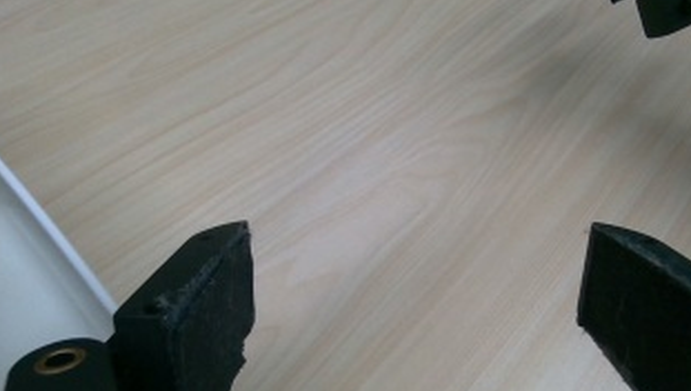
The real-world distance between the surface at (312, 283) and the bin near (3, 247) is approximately 0.150 meters.
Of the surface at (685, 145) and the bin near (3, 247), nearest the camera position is the bin near (3, 247).
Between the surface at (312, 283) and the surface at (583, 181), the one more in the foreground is the surface at (312, 283).
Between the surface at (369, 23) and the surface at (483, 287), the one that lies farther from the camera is the surface at (369, 23).
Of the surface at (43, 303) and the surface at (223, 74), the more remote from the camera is the surface at (223, 74).
